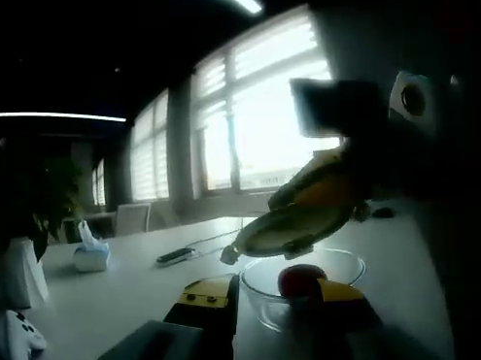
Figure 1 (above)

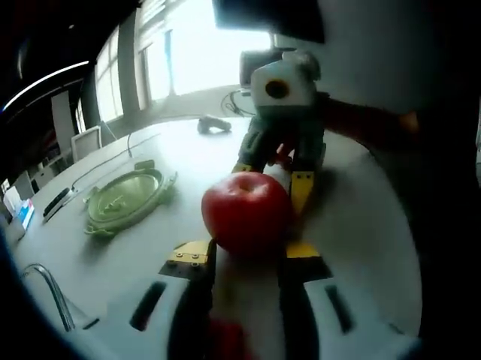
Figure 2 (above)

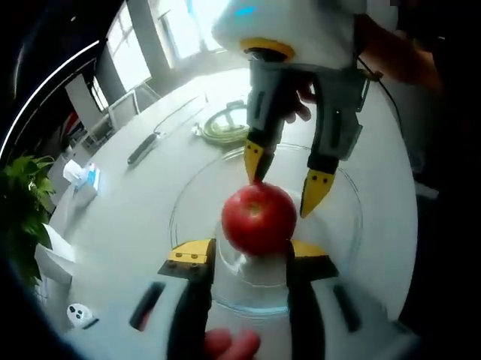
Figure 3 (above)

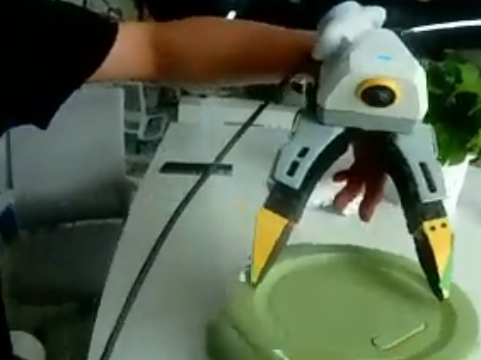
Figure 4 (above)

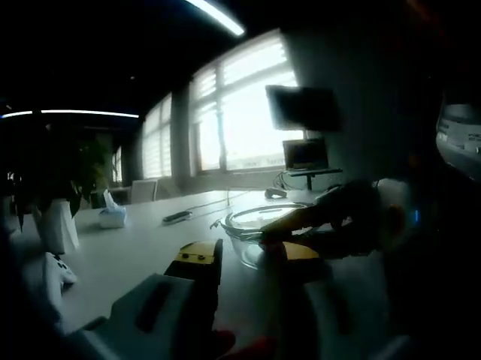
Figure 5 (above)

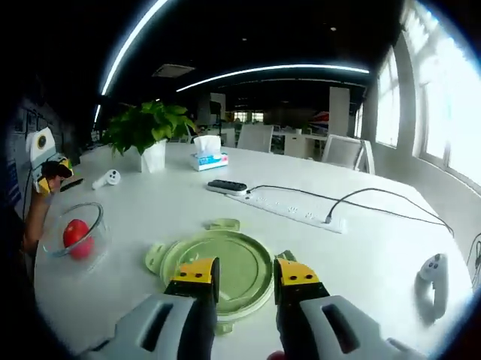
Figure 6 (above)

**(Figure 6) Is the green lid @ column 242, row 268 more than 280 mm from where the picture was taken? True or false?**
false

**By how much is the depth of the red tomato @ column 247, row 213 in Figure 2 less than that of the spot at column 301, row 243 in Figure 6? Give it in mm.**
154 mm

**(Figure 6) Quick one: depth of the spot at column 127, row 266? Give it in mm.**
roughly 166 mm

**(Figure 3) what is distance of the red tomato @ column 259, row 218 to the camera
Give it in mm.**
roughly 121 mm

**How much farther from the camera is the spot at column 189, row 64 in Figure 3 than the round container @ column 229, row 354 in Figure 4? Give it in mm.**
1294 mm

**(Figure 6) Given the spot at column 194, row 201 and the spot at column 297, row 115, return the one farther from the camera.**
the spot at column 297, row 115

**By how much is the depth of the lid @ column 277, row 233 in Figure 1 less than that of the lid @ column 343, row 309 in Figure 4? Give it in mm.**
41 mm

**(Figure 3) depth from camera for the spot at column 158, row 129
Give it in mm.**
roughly 473 mm

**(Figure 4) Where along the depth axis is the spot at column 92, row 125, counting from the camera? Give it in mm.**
roughly 1323 mm

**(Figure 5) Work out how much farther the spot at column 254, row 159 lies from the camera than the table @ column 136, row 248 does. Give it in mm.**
roughly 1592 mm

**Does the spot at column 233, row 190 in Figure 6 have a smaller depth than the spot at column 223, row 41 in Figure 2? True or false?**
true

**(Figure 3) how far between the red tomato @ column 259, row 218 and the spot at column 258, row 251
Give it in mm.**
roughly 30 mm

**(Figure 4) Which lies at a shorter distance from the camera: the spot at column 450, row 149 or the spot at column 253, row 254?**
the spot at column 253, row 254

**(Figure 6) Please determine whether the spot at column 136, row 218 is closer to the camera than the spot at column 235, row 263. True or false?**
false

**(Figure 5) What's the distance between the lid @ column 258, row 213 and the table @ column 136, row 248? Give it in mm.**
roughly 300 mm

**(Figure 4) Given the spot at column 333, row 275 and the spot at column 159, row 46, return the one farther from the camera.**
the spot at column 159, row 46

